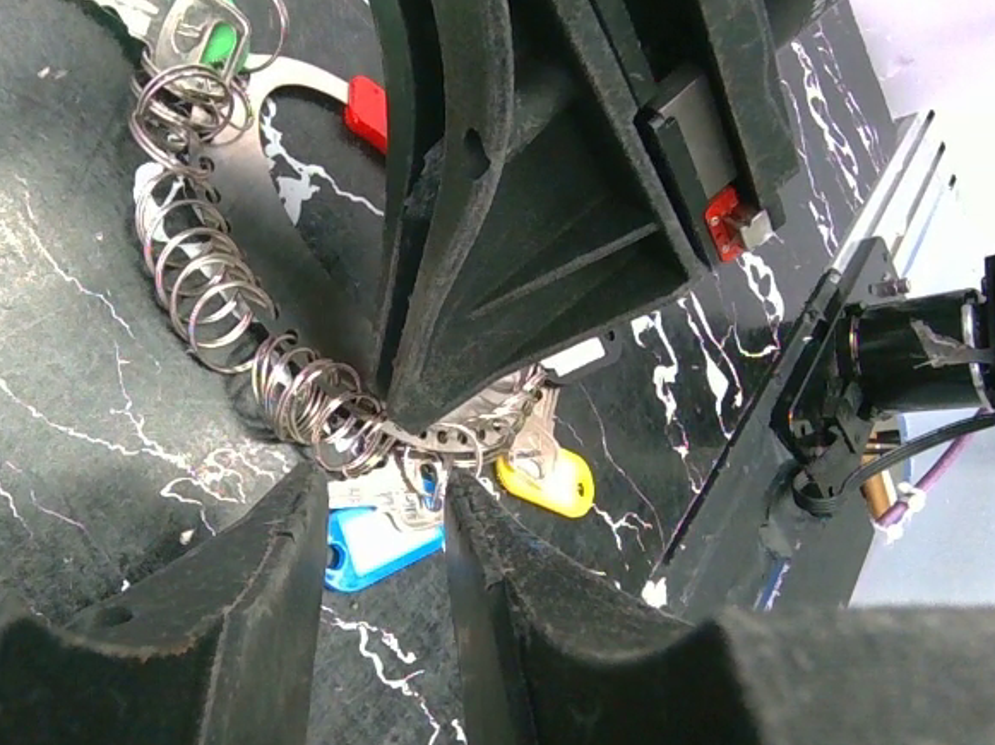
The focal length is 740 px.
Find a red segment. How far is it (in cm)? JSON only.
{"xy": [363, 113], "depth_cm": 21.9}
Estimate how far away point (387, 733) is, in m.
0.203
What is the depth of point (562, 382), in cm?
26.3
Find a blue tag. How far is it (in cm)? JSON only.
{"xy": [374, 550], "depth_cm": 20.4}
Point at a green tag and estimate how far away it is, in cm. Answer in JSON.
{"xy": [223, 40], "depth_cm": 19.1}
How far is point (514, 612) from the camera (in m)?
0.075
